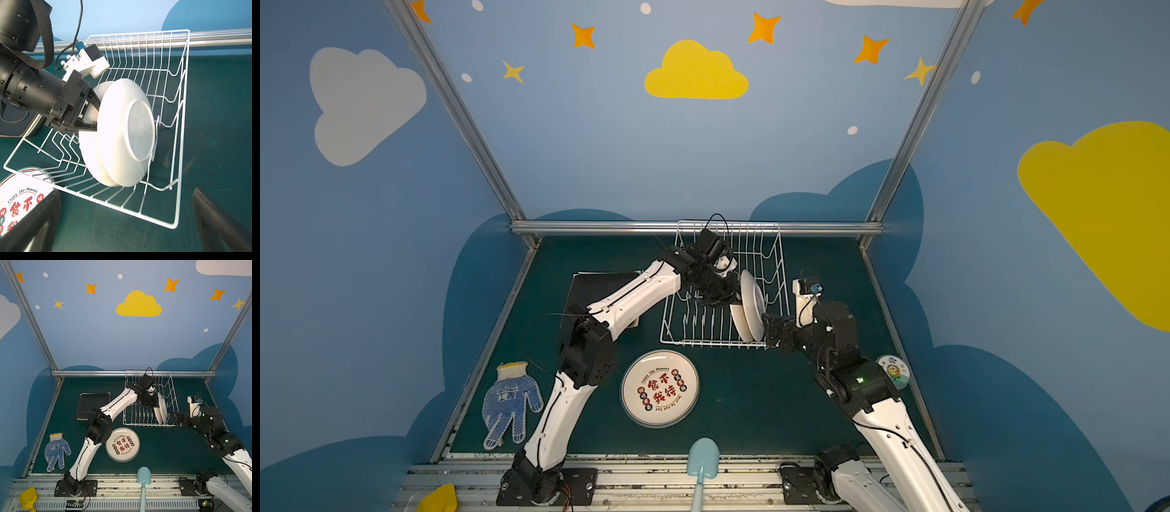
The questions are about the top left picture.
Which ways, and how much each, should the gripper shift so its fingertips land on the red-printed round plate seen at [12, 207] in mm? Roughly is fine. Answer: left 269mm, down 255mm and forward 153mm
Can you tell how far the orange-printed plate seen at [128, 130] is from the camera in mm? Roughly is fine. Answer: 236mm
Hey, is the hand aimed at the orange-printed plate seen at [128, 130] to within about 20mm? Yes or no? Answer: no
